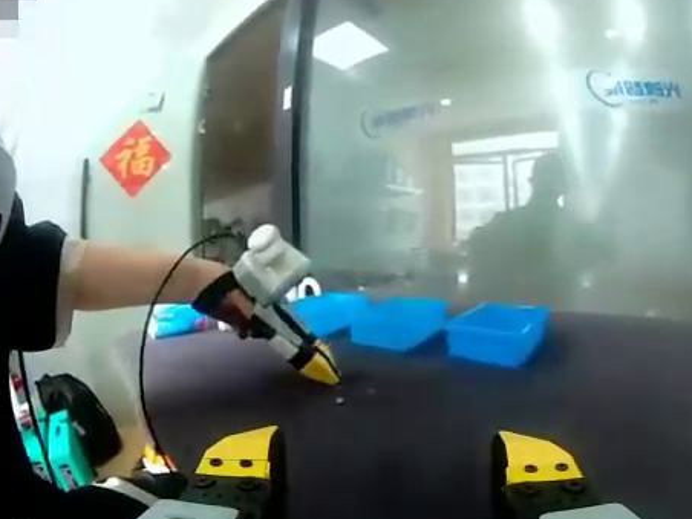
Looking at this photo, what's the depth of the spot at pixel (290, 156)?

The depth of the spot at pixel (290, 156) is 1.14 meters.

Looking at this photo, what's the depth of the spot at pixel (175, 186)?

The depth of the spot at pixel (175, 186) is 1.70 meters.

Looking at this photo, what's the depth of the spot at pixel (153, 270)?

The depth of the spot at pixel (153, 270) is 0.33 meters.

